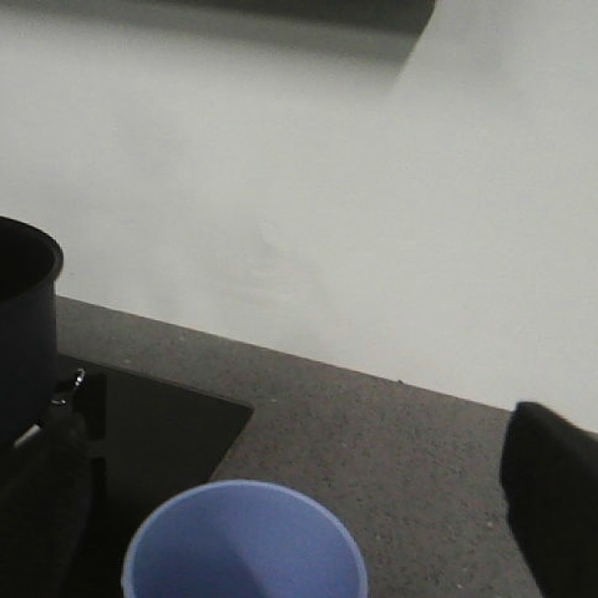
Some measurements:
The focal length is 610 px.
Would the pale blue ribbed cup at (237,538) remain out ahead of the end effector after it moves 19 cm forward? No
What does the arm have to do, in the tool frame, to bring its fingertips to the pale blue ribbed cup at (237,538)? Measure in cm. 2.6 left, 12.0 down and 10.7 forward
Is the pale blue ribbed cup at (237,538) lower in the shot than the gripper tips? Yes
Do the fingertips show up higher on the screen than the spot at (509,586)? Yes
